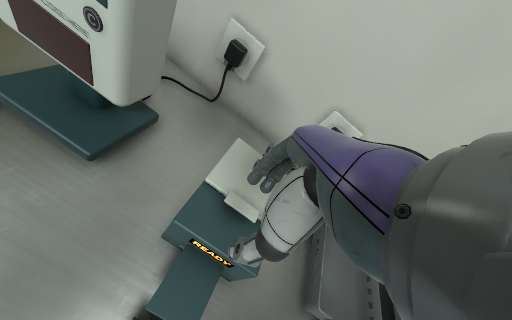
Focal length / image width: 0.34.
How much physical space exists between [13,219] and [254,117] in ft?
1.350

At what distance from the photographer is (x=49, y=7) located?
6.66 inches

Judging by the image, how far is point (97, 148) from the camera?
0.250 metres

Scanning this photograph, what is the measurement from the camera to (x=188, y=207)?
0.219 metres

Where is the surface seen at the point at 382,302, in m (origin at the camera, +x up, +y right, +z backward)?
(-0.314, 0.279, -0.410)

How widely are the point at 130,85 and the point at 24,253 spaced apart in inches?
7.93

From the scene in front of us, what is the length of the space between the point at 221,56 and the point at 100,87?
10.10 inches

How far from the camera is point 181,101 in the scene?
0.407 metres

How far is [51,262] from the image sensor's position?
19.3 centimetres

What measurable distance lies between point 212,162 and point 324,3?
1.079 feet

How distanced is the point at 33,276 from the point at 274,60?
450mm

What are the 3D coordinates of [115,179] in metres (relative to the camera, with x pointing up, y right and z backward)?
(-0.028, -0.199, -0.263)

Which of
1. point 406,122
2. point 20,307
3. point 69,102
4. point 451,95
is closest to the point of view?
point 20,307

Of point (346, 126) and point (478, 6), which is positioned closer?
point (478, 6)

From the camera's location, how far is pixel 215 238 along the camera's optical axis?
21.6 cm

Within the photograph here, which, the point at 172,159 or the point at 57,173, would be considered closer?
the point at 57,173

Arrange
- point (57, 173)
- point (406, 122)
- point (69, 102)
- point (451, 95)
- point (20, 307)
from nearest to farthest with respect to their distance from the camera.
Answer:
1. point (20, 307)
2. point (57, 173)
3. point (69, 102)
4. point (451, 95)
5. point (406, 122)

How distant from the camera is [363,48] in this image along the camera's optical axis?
0.315 m

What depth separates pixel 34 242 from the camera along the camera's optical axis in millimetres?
194

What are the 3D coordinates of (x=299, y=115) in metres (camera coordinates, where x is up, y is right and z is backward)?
(0.102, 0.100, -0.427)

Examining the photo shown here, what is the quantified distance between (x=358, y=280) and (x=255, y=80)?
0.491 m

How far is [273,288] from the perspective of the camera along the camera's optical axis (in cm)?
30.0

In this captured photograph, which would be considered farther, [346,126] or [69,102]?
[346,126]
